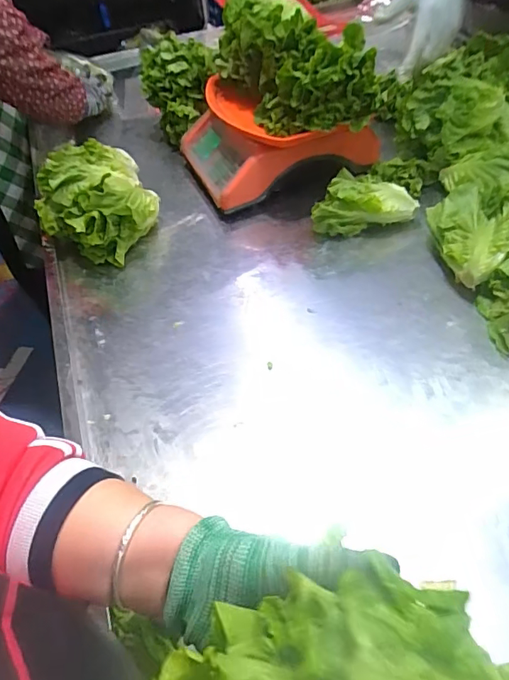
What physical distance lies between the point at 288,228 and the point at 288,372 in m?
0.307

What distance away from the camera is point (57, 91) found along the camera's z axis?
0.905m

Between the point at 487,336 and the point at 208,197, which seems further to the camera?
the point at 208,197

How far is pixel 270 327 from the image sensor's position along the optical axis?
624mm

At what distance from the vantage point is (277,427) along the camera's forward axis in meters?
0.528

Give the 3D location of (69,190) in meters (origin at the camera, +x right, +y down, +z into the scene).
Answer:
(-0.278, -0.224, 0.708)

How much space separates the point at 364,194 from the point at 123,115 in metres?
0.819

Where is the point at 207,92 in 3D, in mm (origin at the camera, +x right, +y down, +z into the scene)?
(-86, -449, 869)

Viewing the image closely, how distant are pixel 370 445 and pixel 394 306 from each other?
0.208 m

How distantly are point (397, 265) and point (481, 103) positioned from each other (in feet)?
1.024

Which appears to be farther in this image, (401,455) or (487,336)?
(487,336)

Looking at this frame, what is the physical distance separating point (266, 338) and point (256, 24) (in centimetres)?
50.1

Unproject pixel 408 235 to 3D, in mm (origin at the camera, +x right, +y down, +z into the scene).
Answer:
(239, -162, 745)

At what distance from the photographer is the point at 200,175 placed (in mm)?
869

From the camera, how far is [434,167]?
78.4cm

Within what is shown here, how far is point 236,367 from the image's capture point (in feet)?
1.906

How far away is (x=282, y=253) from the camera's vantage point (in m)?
0.732

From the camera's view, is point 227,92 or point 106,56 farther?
point 106,56

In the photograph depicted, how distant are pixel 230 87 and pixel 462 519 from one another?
2.496 feet

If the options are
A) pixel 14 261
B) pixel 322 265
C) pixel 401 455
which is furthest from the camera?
pixel 14 261

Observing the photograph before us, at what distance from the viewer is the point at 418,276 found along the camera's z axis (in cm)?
66.9

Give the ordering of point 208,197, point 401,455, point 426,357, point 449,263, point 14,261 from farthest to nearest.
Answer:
point 14,261 → point 208,197 → point 449,263 → point 426,357 → point 401,455

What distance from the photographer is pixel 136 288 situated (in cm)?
70.0
